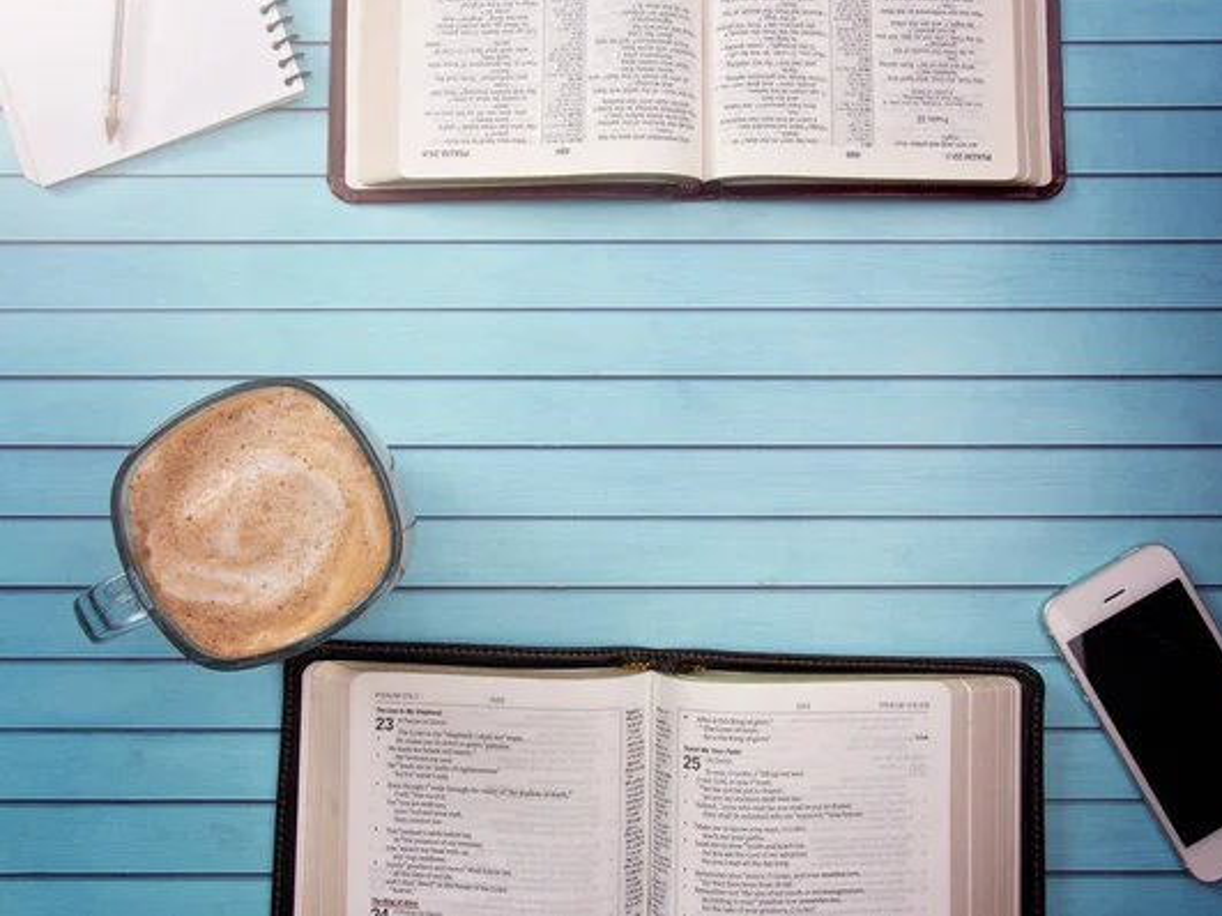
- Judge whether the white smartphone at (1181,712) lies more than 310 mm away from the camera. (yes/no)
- Yes.
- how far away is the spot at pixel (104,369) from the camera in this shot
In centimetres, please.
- 61.8 cm.
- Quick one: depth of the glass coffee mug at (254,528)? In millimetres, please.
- 564 mm.
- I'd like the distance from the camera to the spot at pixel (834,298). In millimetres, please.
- 621 mm.
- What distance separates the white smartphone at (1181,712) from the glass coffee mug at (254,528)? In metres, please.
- 0.349 m.
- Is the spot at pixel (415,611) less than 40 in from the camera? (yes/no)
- Yes.
